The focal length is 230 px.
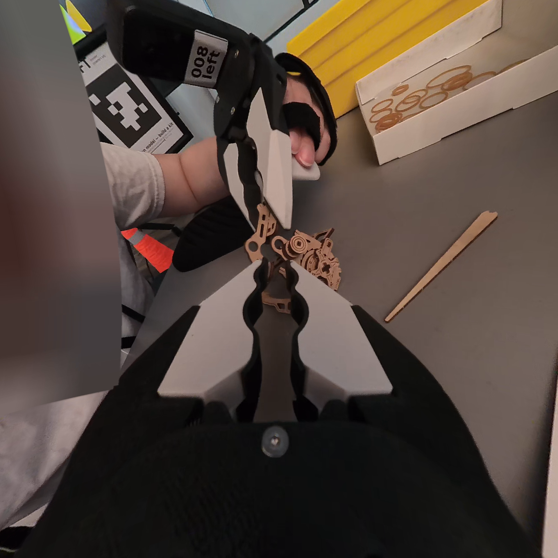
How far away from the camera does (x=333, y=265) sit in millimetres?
180

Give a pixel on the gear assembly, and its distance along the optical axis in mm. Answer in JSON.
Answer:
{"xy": [314, 259], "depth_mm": 171}

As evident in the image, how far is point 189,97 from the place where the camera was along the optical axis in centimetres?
219.8

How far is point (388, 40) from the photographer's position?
1.007 feet

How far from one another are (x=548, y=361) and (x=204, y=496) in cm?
15.3

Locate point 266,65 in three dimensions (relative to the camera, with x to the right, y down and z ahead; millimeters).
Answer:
(-9, -147, 161)

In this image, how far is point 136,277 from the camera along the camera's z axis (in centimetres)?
35.3

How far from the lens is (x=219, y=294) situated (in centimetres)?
10.1

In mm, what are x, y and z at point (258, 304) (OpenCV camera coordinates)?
(-9, 12, 106)

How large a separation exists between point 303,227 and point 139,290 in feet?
0.862

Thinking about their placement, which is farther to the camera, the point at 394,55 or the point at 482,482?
the point at 394,55

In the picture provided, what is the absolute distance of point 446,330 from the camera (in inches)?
5.36

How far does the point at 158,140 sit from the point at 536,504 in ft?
3.214

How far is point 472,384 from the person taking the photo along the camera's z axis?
0.384 ft

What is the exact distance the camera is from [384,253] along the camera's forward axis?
18.8 centimetres

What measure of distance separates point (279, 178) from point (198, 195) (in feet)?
1.018

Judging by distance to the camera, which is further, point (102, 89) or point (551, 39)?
point (102, 89)
